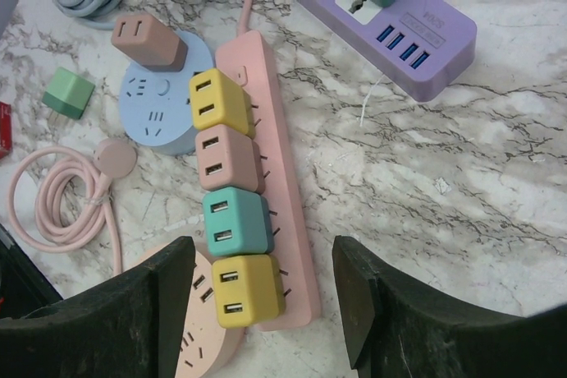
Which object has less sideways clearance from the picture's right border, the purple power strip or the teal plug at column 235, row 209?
The purple power strip
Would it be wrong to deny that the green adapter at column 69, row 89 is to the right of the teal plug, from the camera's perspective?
No
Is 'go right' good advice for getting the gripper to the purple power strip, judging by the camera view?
Yes
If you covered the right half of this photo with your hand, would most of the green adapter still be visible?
Yes
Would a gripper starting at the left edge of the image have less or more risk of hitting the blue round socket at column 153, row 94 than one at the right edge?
More
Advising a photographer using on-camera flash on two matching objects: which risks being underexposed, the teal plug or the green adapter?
The green adapter
